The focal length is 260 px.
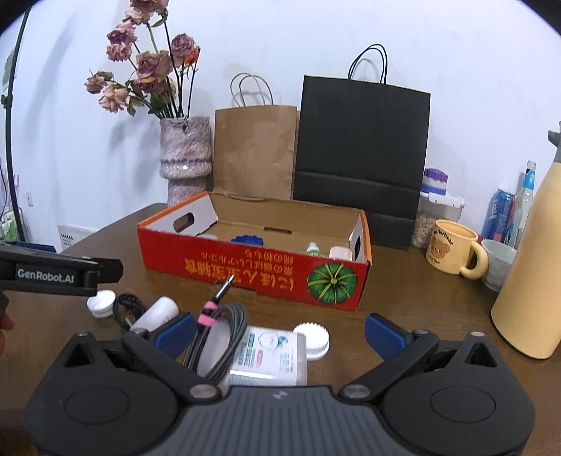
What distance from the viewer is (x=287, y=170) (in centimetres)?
55.2

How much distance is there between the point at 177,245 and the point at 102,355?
29.4cm

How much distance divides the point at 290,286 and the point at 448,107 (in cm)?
56.3

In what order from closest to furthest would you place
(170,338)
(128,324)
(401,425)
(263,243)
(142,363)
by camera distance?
(401,425) → (142,363) → (170,338) → (128,324) → (263,243)

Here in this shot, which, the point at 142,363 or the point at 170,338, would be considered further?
the point at 170,338

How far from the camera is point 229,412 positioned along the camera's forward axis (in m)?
0.048

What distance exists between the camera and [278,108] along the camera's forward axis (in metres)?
0.510

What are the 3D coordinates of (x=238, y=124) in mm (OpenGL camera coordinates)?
(-100, 301, -549)

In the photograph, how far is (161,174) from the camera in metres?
0.569

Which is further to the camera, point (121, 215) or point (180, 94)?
point (121, 215)

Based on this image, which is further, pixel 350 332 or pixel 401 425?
pixel 350 332

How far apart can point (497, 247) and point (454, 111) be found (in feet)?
1.092

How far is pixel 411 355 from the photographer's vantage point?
0.071 meters

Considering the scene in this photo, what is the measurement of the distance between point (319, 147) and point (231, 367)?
431 millimetres

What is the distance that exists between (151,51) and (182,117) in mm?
352

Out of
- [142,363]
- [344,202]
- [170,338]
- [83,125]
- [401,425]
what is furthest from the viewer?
[83,125]

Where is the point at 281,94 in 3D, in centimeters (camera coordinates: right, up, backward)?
(0.0, 38.3, -54.3)

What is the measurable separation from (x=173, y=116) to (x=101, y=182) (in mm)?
510

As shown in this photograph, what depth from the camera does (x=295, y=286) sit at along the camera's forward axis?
321 millimetres

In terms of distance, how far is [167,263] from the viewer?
362mm

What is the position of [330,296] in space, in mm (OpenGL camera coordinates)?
(60, -53, -316)

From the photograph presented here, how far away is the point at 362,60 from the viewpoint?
461 millimetres

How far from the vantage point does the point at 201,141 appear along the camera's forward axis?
0.551 metres
